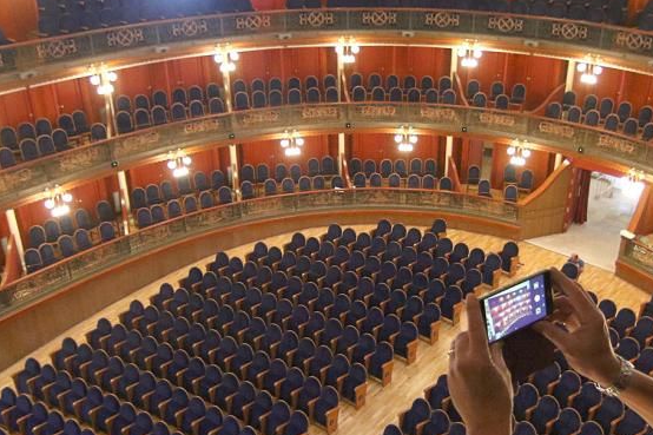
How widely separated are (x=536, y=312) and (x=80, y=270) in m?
16.7

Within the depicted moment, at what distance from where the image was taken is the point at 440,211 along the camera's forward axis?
2062 cm

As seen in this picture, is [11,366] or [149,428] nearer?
[149,428]

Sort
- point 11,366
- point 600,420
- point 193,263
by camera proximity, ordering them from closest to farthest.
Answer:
point 600,420 → point 11,366 → point 193,263

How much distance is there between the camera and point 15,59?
1725cm

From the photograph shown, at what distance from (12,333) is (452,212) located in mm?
11192

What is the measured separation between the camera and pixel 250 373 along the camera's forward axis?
14.7 meters

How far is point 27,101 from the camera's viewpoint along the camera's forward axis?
19.4m

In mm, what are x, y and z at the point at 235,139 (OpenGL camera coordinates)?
(-2401, 2047, -20510)

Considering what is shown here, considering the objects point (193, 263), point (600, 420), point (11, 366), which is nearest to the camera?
point (600, 420)

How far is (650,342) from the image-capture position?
14.0 m

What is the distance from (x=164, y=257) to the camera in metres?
19.4

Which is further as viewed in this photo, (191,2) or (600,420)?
(191,2)

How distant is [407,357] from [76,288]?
7.92m

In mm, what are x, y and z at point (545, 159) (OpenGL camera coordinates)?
(6202, 1616, -21296)

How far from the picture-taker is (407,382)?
14825mm

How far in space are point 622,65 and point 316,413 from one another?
37.8 feet

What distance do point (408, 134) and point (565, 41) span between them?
16.1ft

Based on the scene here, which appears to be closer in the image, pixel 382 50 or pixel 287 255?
pixel 287 255

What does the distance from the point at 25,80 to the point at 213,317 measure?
6.80m

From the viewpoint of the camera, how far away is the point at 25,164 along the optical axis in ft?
57.1

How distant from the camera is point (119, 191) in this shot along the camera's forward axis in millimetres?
20476

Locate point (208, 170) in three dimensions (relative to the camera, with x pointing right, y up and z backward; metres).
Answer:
(-3.38, 1.33, -22.21)
